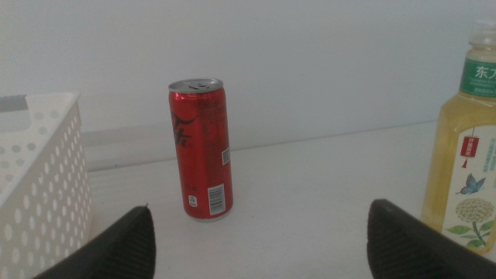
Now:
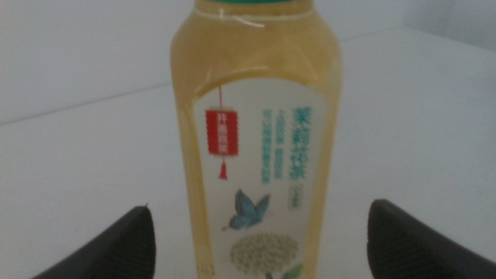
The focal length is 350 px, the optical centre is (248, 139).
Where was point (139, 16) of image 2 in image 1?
[356, 89]
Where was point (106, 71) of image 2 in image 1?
[328, 121]
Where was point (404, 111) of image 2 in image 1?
out of view
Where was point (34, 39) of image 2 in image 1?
[298, 99]
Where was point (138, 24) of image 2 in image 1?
[354, 94]
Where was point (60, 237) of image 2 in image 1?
[329, 205]
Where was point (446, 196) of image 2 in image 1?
out of view
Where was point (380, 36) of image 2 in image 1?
out of view
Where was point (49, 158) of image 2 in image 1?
[305, 167]
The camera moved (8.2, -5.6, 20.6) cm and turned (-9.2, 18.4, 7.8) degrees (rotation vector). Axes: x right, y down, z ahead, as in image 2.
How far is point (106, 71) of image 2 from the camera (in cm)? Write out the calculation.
Match in image 1: (328, 121)
Lens distortion: small
With the camera's turn undone = (328, 121) rotated by (9.2, -18.4, -7.8) degrees = (208, 61)
Shift in x = 208 - 106 = 102 px
Pixels from centre = 208 - 248 = -40 px
Depth = (focal length * move right - pixels from centre * move ahead) / shift = (350 * 8.2 - (-40) * 20.6) / 102 = (2870 - (-824)) / 102 = 3694 / 102 = 36.2 cm
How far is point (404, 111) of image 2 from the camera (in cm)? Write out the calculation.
Match in image 1: out of view, so can't triangulate
Estimated depth: about 36.0 cm
